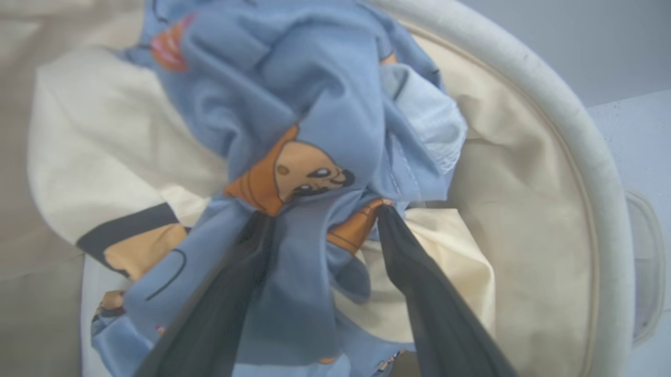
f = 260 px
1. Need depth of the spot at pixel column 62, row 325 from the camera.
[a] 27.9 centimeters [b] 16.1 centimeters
[b] 16.1 centimeters
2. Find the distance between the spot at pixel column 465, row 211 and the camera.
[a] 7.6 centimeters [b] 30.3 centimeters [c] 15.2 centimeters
[c] 15.2 centimeters
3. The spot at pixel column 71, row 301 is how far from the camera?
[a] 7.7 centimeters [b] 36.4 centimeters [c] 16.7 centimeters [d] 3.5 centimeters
[c] 16.7 centimeters
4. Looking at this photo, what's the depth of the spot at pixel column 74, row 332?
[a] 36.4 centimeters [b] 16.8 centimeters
[b] 16.8 centimeters
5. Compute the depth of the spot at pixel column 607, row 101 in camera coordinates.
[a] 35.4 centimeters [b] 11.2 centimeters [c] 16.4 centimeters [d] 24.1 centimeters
[c] 16.4 centimeters
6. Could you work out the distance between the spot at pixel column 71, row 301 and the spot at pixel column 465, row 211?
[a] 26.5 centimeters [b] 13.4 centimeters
[a] 26.5 centimeters
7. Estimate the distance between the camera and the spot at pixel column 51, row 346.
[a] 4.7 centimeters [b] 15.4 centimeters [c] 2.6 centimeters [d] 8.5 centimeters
[b] 15.4 centimeters
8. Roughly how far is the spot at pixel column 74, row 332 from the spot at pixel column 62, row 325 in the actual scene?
1.0 centimeters
